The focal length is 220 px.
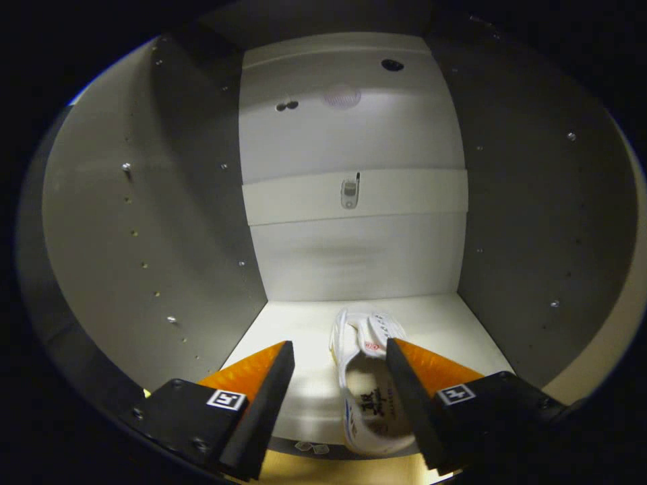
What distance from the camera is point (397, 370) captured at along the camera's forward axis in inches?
3.92

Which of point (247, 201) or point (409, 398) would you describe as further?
point (247, 201)

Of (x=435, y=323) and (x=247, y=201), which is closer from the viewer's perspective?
(x=435, y=323)

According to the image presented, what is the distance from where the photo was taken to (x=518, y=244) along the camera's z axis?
0.169 m

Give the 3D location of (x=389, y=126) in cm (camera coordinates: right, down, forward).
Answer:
(9.0, -19.2, 26.7)

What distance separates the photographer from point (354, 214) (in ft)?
1.040

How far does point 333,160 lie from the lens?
296mm

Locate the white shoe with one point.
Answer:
(367,377)

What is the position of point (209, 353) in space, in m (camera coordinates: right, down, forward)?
(-0.138, 0.147, 0.205)

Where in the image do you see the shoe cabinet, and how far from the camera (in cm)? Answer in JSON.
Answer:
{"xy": [354, 249], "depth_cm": 33.6}

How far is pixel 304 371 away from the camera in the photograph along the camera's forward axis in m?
0.219

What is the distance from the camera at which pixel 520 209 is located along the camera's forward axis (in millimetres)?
159

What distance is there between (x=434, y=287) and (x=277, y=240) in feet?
0.918

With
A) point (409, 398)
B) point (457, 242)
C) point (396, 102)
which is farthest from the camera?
point (457, 242)

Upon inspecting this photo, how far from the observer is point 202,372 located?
0.586ft

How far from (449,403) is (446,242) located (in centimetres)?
30.6

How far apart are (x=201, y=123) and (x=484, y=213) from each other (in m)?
0.393

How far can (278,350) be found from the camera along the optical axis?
0.416ft

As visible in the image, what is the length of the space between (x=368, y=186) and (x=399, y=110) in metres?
0.148
